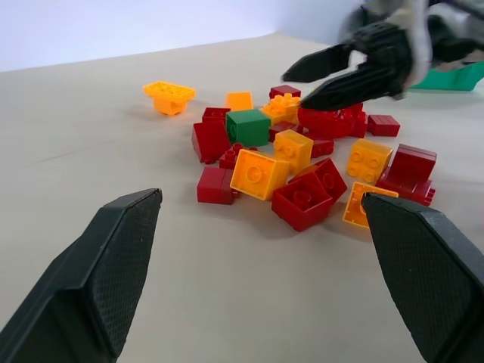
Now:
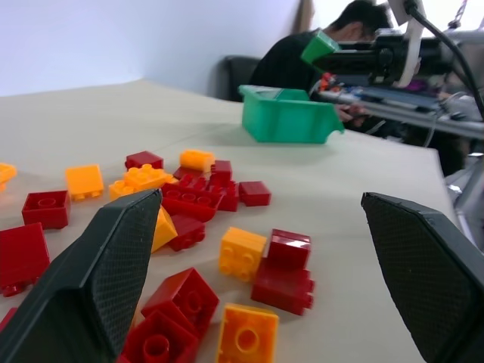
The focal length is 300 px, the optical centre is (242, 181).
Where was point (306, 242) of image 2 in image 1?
[432, 156]
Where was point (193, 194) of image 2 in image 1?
[327, 118]
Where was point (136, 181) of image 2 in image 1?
[281, 105]
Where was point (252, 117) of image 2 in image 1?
hidden
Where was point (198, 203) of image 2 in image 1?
[331, 124]
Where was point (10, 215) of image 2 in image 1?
[190, 124]
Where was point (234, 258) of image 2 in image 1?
[362, 162]
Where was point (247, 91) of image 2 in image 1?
hidden
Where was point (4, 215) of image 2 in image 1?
[186, 124]
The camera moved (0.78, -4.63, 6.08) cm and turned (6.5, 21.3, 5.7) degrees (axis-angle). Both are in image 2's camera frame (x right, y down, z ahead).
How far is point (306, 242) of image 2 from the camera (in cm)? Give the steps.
Match in image 1: (432, 156)
Lens distortion: small
Without the rotation = (432, 156) rotated by (-6.5, -21.3, -5.7) degrees = (299, 181)
Disparity in y = 181 − 242 = -61 px
Pixels from centre = 181 − 181 = 0 px
Depth = (focal length × move down − pixels from centre × move ahead) / disparity = (300 × (-4.63) − 0 × 6.08) / (-61) = (-1389 − 0) / (-61) = -1389 / (-61) = 22.8 cm
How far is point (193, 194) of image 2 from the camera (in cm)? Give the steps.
Match in image 1: (327, 118)
Lens distortion: small
Without the rotation = (327, 118) rotated by (-6.5, -21.3, -5.7) degrees = (208, 152)
Disparity in y = 152 − 194 = -42 px
Pixels from centre = 152 − 181 = -29 px
Depth = (focal length × move down − pixels from centre × move ahead) / disparity = (300 × (-4.63) − (-29) × 6.08) / (-42) = (-1389 − (-176.32)) / (-42) = -1212.68 / (-42) = 28.9 cm
